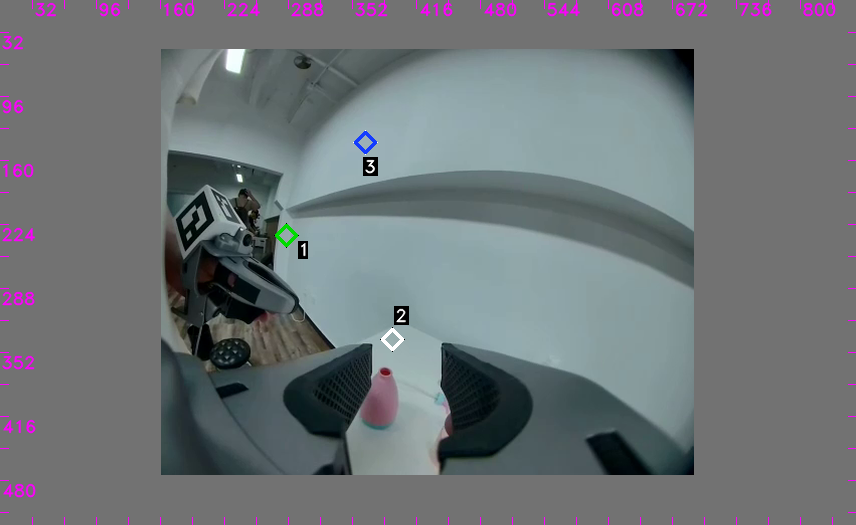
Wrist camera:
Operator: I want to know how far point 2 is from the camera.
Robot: Point 2 sits about 58.6 centimetres away.
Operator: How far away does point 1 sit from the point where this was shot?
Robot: 217.2 centimetres, roughly.
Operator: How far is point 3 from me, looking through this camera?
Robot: It's about 89.9 centimetres away.
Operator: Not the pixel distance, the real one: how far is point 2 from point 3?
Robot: roughly 128.5 centimetres
